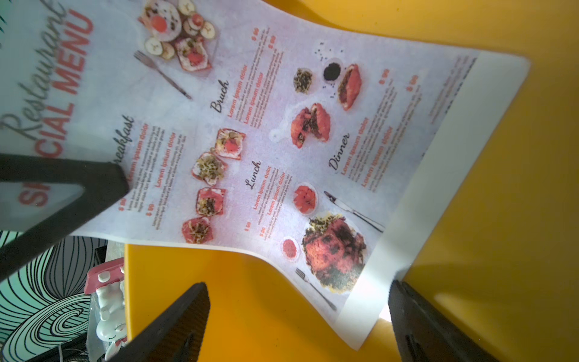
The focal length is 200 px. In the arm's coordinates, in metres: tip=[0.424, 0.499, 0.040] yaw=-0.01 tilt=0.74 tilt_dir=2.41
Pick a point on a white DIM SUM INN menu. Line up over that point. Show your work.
White DIM SUM INN menu: at (294, 138)
Where the gripper would land: (323, 272)
Offset right in the image ≈ -0.017 m
Offset up in the image ≈ 0.073 m
Image right, in the arm's axes = (cos(yaw), sin(yaw)) = (cos(-0.01), sin(-0.01)) = (1.000, -0.010)
Image up, in the arm's axes = (-sin(yaw), cos(yaw)) = (0.010, 1.000)
Move = offset right × image right + offset up × image up = -0.017 × (1.000, -0.010) + 0.073 × (0.010, 1.000) = (-0.016, 0.073) m
Goal = tip + move = (0.424, 0.499) + (-0.016, 0.073) = (0.408, 0.572) m
Length of the move = √((-0.016)² + 0.073²) = 0.075 m
Lined up to begin with (within 0.02 m)? 0.075 ≥ 0.02, so no
